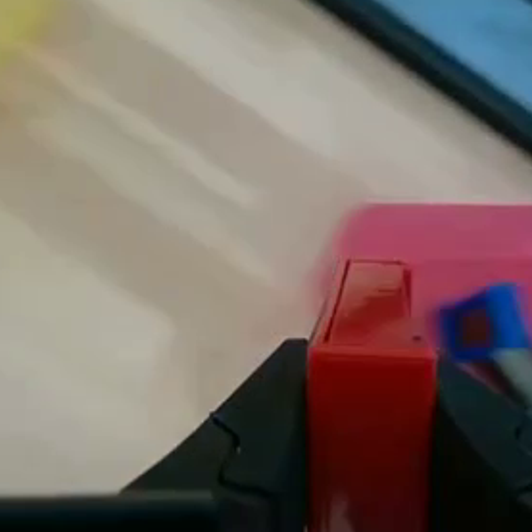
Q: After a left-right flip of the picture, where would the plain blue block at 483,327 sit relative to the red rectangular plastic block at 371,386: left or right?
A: Left.
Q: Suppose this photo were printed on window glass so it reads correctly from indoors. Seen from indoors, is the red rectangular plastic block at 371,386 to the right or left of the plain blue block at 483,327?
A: Left.
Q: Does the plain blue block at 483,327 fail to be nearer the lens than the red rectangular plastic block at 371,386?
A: Yes.
